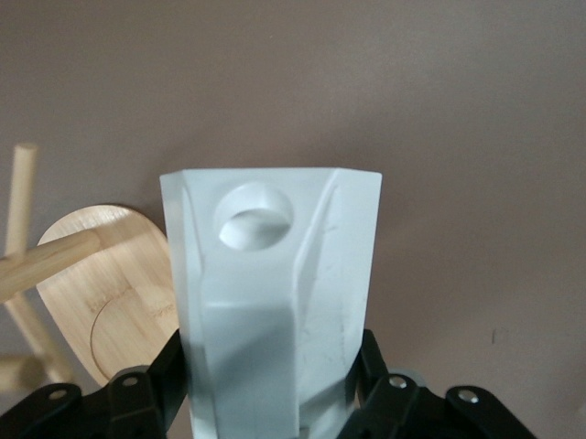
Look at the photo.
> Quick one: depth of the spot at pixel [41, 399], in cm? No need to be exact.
approx. 10 centimetres
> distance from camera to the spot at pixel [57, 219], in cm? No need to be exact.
approx. 35 centimetres
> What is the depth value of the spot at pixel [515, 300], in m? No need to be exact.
approx. 0.46 metres
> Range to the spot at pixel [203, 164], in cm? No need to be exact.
approx. 37 centimetres
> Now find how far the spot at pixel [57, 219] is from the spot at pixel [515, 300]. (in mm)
approx. 549 millimetres
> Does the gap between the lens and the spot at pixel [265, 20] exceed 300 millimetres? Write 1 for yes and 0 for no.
1
